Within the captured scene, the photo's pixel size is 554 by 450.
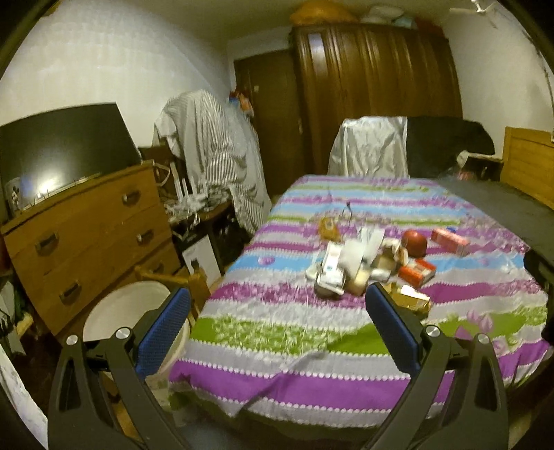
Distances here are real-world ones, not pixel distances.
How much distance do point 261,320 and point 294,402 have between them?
0.157m

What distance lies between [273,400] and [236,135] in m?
1.915

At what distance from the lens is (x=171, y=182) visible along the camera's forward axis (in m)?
1.380

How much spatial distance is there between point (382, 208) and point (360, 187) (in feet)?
1.108

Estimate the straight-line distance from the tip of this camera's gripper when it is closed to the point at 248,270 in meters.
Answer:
0.376

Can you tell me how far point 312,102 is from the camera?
1943 mm

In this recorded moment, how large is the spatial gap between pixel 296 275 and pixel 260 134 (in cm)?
262.2

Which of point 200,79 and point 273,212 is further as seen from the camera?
point 200,79

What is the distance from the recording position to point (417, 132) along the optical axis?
1.569m

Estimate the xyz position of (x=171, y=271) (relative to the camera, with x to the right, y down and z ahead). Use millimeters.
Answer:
(-557, 217, 990)

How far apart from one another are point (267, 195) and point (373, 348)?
6.691ft

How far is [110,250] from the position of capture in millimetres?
638

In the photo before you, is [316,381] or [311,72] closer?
[316,381]

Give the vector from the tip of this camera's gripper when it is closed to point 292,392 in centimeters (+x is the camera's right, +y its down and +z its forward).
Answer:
(1.8, 17.7, 8.5)

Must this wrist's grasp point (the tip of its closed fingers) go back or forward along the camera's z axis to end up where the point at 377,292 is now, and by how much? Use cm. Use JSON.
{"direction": "back", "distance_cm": 3.4}

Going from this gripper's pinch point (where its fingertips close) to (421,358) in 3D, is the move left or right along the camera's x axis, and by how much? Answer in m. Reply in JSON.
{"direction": "right", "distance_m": 0.053}

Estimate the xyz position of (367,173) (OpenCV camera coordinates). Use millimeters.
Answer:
(737, -459, 1611)

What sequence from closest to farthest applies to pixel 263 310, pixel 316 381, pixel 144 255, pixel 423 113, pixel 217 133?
pixel 316 381, pixel 263 310, pixel 144 255, pixel 217 133, pixel 423 113

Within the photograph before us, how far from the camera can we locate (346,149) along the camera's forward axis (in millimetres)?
1634

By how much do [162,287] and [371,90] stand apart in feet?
7.924

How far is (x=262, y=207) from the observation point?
75.56 inches

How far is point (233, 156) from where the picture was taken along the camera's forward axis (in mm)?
1539

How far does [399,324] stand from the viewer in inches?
2.86

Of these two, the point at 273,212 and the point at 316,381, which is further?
the point at 273,212

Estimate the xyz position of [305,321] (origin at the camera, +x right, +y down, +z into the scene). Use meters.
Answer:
(0.044, 0.155, 0.332)

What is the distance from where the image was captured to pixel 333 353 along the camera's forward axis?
25.8 centimetres

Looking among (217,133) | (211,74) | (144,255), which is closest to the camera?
(144,255)
